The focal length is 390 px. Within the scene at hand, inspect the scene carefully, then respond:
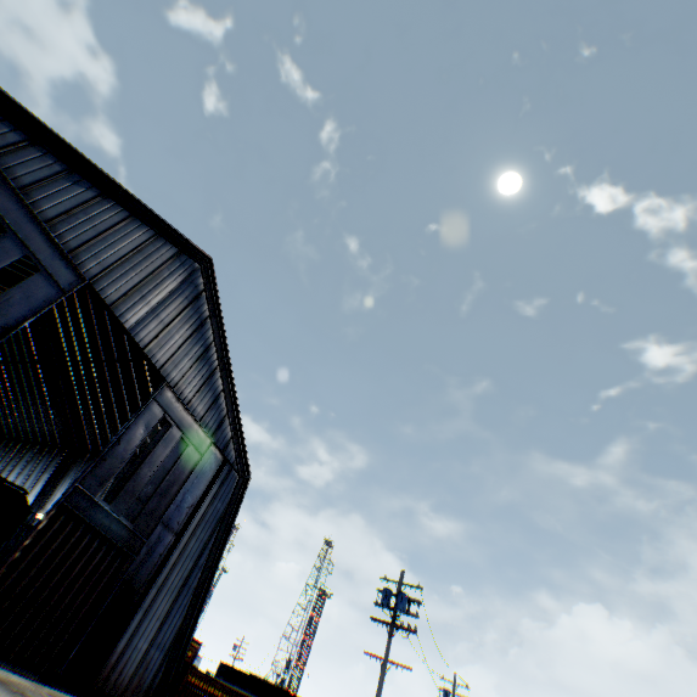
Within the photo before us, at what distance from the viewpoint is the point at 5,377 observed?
33268mm

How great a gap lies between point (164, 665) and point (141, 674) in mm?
1268

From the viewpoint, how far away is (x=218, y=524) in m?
21.5

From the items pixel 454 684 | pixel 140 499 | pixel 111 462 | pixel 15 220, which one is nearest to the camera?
pixel 15 220

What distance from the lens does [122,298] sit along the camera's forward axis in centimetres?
1648

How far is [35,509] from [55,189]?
25.8 metres

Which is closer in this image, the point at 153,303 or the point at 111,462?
the point at 111,462

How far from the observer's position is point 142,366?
25.3 m

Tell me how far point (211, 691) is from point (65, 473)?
18.7m

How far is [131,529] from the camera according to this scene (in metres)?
16.6

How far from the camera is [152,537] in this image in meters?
17.7

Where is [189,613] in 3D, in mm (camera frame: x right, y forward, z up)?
(-8135, 19621, -13214)

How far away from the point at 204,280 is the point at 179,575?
14932 millimetres

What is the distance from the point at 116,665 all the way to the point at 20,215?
18.1 metres

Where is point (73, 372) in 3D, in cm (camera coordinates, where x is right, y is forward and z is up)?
(-2119, 2873, -182)

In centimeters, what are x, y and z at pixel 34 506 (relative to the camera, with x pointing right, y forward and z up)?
(-2342, 2811, -1165)

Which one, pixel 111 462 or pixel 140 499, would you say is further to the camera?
pixel 140 499

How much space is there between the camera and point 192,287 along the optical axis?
65.9 ft

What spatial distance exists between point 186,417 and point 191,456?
79.9 inches

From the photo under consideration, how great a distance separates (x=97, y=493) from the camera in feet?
50.3

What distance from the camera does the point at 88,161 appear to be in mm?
14843

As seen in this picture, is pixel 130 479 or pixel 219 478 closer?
pixel 130 479

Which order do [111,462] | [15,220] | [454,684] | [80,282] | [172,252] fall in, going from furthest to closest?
1. [454,684]
2. [172,252]
3. [111,462]
4. [80,282]
5. [15,220]
